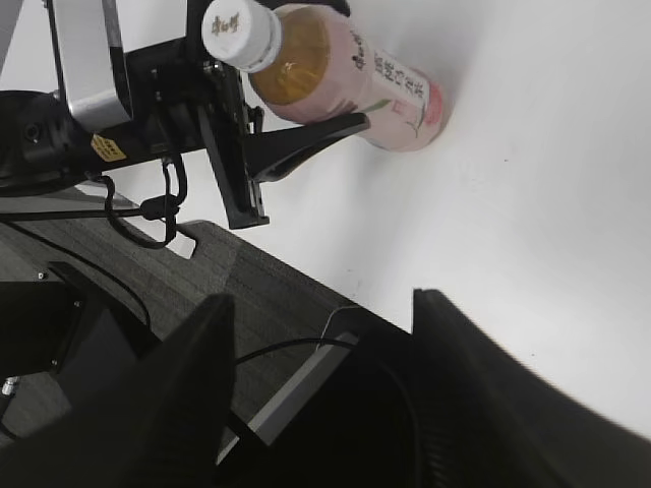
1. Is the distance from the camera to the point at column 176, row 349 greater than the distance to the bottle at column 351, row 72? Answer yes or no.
No
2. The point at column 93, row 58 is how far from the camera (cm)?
~24.6 cm
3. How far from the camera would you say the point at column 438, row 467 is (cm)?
~9.9 cm
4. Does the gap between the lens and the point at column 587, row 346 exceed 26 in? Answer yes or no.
No
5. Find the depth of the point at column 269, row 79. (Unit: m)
~0.267 m
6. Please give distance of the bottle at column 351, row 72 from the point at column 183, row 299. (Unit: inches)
~54.4 in
